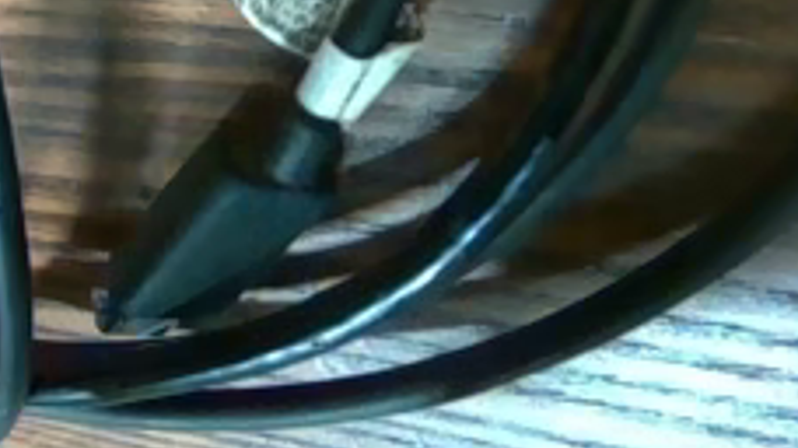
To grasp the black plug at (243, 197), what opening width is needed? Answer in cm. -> Just about 1.2 centimetres.
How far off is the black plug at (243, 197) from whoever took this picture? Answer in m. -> 0.096 metres or so.
